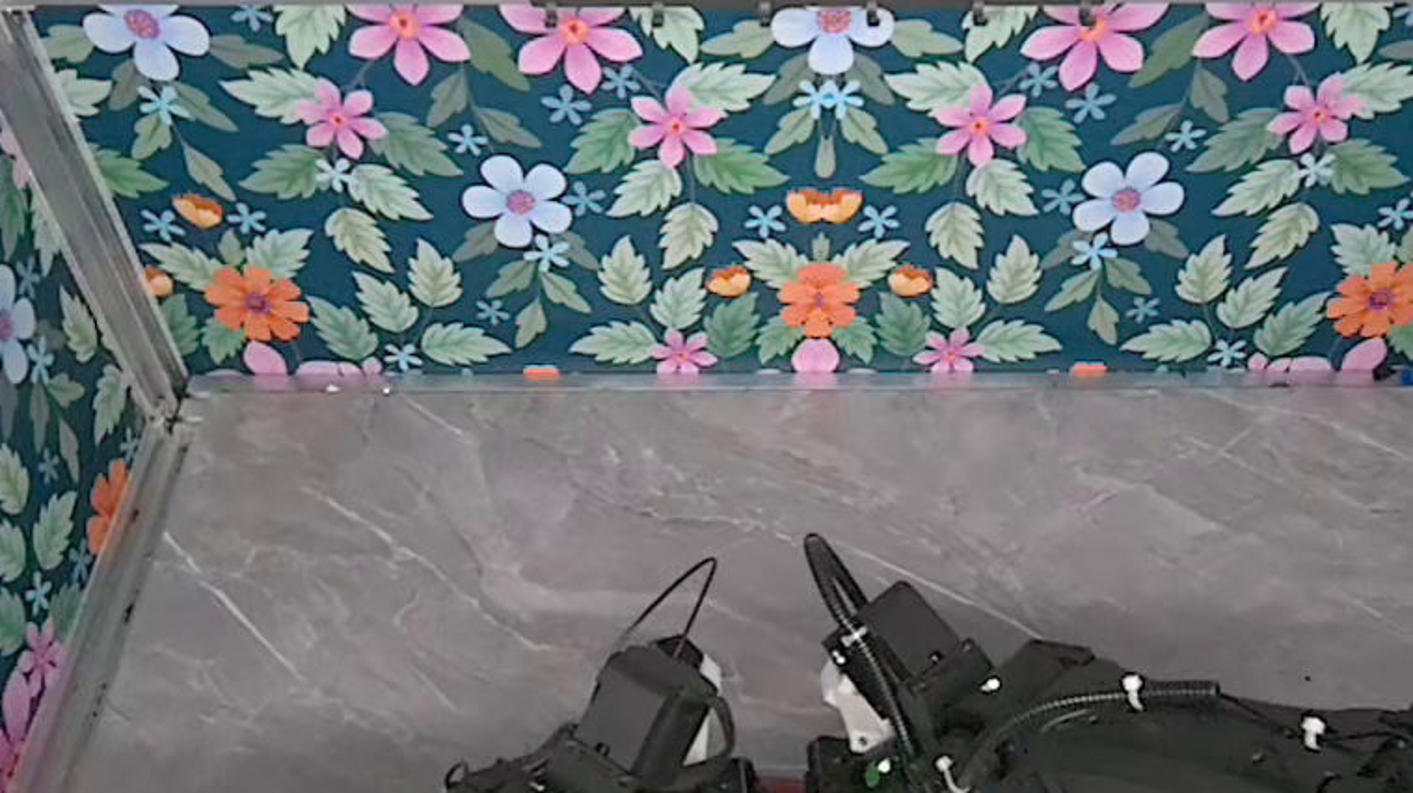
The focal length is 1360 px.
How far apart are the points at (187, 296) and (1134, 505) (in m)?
0.845
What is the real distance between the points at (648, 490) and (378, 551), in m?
0.229
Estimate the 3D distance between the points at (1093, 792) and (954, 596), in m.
0.433
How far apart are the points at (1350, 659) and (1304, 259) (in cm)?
34.8
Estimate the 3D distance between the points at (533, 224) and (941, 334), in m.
0.374
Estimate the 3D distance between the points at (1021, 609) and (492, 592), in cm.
42.3
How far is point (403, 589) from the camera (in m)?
1.101
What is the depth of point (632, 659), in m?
0.731
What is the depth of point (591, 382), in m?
1.262
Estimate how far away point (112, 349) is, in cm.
120.2
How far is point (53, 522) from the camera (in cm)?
111.6
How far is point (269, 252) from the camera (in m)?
1.161
